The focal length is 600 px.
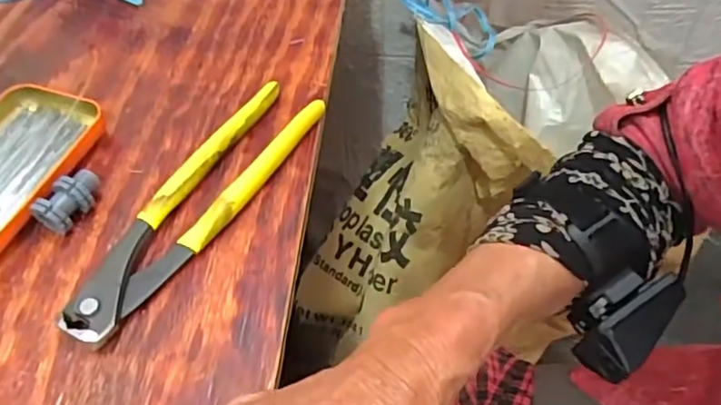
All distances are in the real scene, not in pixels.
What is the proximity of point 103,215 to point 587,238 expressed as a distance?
27.7cm

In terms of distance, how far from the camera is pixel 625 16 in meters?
0.924

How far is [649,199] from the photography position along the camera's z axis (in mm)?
315

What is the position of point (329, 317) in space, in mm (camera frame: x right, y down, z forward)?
(-48, 174, 905)

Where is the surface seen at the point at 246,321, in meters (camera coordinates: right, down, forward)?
(-0.060, 0.062, 0.314)

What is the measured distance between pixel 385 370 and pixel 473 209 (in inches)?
21.10

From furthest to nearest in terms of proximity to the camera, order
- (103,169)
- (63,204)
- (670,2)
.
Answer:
(670,2) → (103,169) → (63,204)

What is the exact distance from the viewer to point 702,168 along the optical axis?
300mm

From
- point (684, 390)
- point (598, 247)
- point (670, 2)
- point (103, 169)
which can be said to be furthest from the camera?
point (670, 2)

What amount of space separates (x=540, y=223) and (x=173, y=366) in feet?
0.654

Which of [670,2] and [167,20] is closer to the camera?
[167,20]

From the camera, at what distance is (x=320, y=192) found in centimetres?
117.3

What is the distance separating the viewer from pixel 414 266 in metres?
0.714

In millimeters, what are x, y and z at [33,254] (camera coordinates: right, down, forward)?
(-188, 30, 342)

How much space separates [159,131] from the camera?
0.402m

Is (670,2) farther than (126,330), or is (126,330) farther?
(670,2)

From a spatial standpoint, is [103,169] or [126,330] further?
[103,169]

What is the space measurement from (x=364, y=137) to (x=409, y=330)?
3.026 ft

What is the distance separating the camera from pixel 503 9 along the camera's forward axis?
90.1cm

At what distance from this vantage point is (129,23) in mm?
484

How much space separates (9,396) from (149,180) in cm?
14.3

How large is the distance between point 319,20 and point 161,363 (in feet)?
0.959

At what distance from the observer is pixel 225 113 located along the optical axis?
1.336 ft
